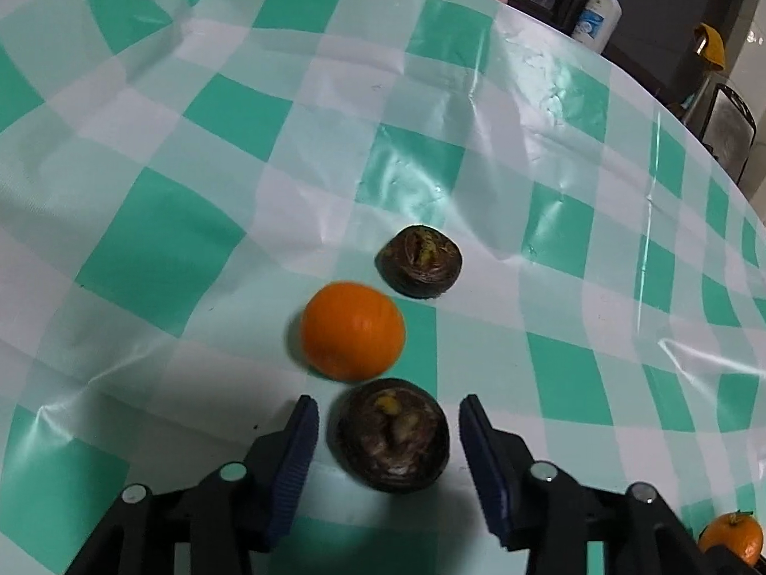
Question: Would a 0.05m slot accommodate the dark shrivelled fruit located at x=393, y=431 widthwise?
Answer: Yep.

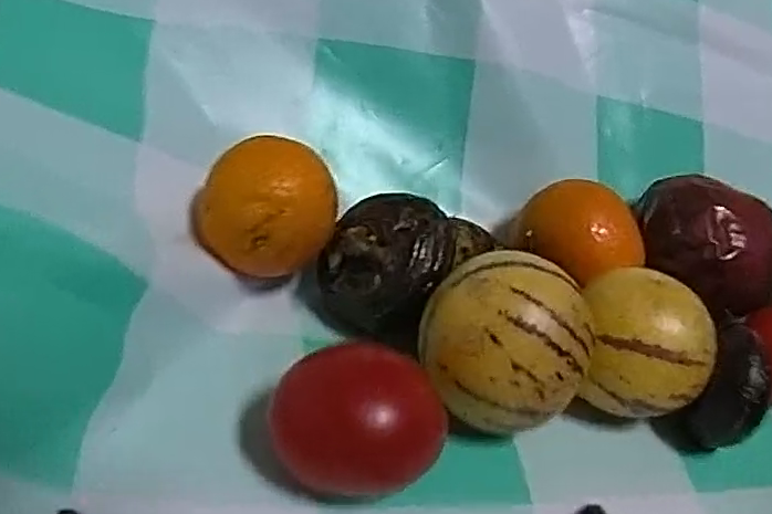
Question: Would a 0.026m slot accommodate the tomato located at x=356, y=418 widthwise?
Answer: Nope.

